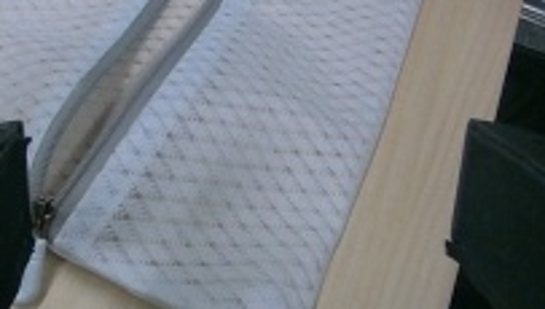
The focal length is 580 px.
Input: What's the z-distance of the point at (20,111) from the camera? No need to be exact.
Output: roughly 7 in
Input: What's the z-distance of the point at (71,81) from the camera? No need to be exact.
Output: roughly 8 in
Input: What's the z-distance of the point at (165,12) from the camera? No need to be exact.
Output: roughly 9 in
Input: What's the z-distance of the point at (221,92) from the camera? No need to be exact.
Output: roughly 8 in
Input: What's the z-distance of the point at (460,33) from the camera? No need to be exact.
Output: roughly 10 in
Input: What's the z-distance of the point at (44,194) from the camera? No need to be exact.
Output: roughly 7 in
